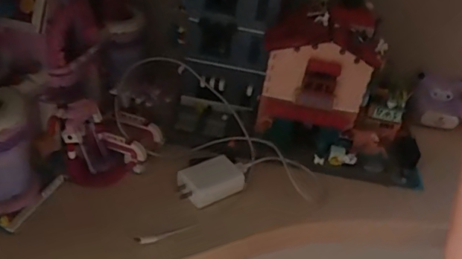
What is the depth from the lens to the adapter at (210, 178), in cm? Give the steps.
Opposite edges: (181, 192), (241, 169)
Real size across the line of sight ≈ 7.1 cm
Size in the image = √((241 − 181)² + (192 − 169)²) = 64 px
Focal length ≈ 490 px
Depth = focal length × real size / size in the image = 490 × 7.1 / 64 = 54.4 cm
